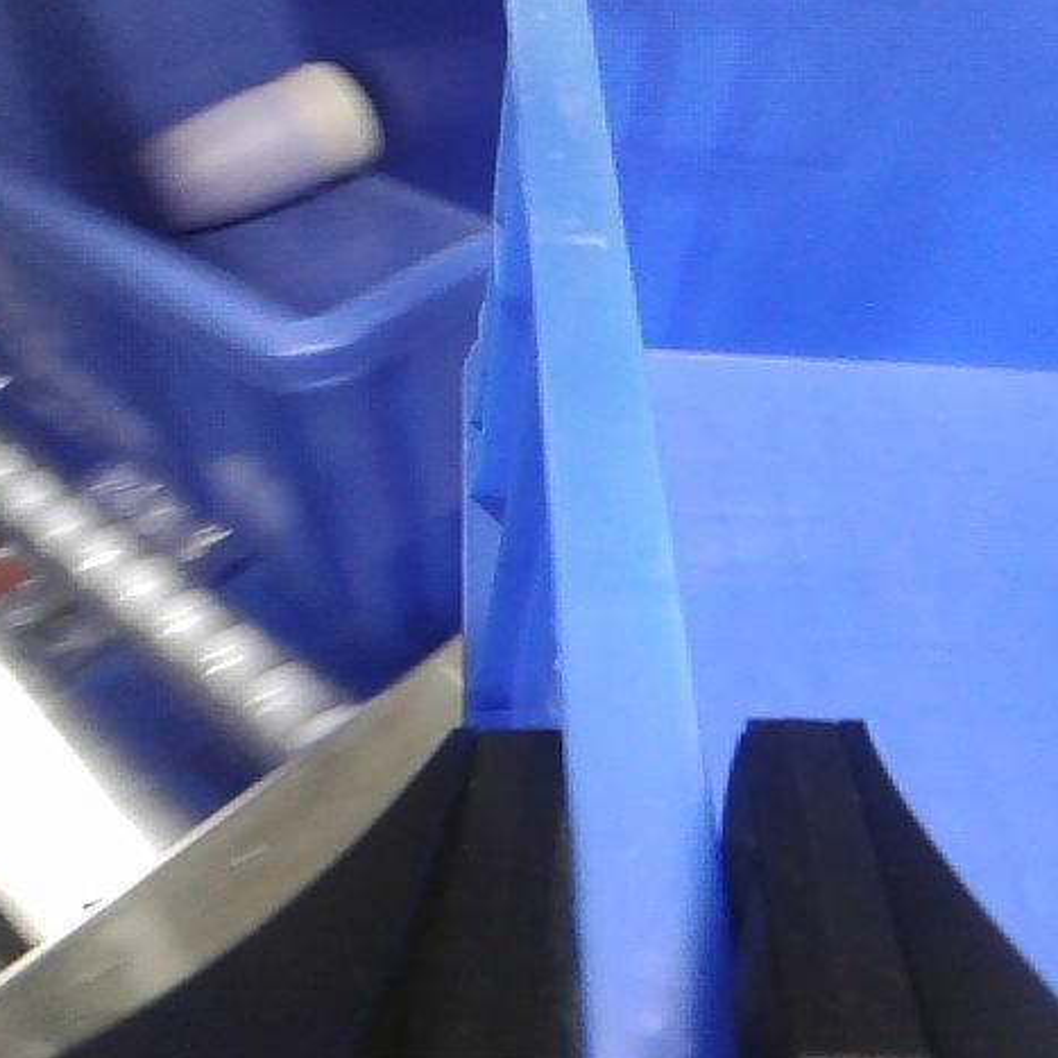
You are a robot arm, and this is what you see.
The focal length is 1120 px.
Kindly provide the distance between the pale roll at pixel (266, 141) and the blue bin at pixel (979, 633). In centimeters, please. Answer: Approximately 56.0 centimeters
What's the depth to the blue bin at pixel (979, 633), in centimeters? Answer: Approximately 32.2 centimeters
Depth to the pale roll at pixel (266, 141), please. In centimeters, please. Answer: Approximately 70.1 centimeters
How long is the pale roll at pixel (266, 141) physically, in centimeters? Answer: Approximately 14.7 centimeters
